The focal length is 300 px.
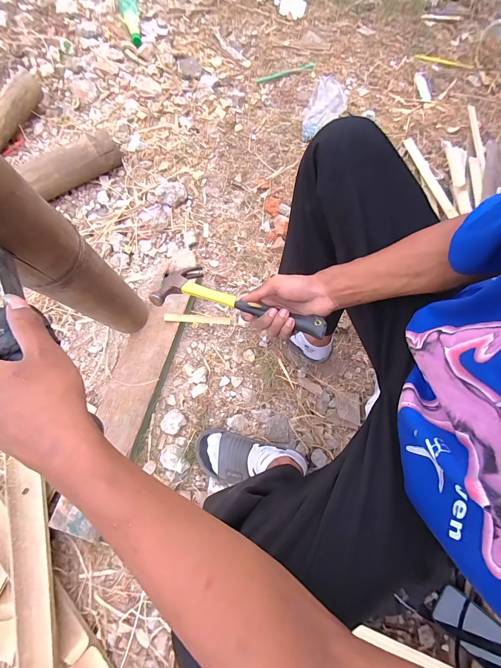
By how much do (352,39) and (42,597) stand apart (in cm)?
188.3

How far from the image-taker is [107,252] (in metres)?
0.87

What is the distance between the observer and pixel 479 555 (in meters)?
0.23

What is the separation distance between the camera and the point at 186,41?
1141mm

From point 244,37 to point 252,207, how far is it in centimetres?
78.8

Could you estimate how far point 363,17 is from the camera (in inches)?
45.92

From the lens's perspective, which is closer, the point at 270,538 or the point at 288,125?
the point at 270,538

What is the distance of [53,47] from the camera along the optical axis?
1.11m

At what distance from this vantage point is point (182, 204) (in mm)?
927

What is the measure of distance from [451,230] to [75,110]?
49.44 inches

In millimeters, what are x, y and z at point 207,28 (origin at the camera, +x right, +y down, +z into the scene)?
(-166, -1177, 1170)

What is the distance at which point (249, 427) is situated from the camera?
73.9cm

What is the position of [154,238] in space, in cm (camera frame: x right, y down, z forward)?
(-27.8, -27.7, 87.8)

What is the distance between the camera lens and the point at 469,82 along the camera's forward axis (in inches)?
42.57

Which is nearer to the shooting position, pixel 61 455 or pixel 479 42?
pixel 61 455

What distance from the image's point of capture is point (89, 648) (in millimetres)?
616

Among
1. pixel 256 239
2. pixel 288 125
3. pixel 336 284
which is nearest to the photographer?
pixel 336 284

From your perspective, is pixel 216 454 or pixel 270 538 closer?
pixel 270 538

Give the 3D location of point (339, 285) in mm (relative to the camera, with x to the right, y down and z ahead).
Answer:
(121, -67, 415)

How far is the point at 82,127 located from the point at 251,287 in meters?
0.83

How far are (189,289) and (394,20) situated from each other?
1467mm

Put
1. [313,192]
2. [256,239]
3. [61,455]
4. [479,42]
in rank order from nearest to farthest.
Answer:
[61,455], [313,192], [256,239], [479,42]

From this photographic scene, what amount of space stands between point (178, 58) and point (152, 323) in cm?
103.1
